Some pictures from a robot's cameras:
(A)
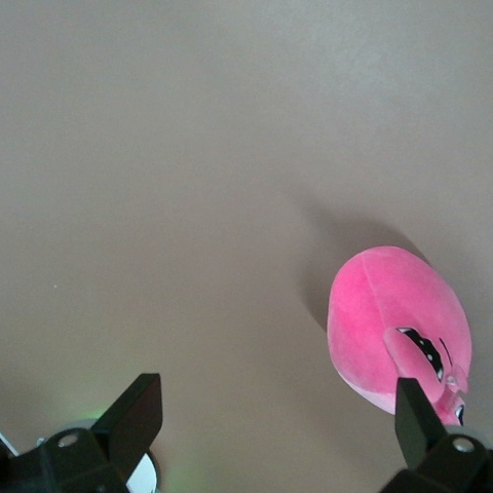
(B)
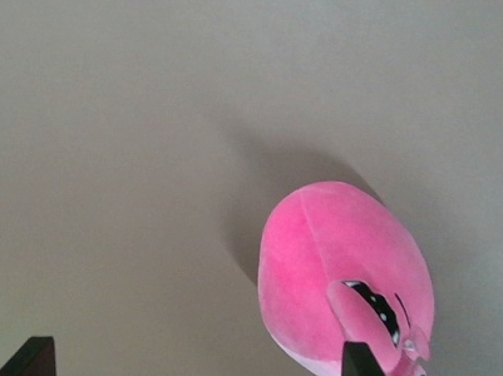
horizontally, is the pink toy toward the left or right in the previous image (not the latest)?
Right.
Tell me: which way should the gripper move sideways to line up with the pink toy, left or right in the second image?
Right.
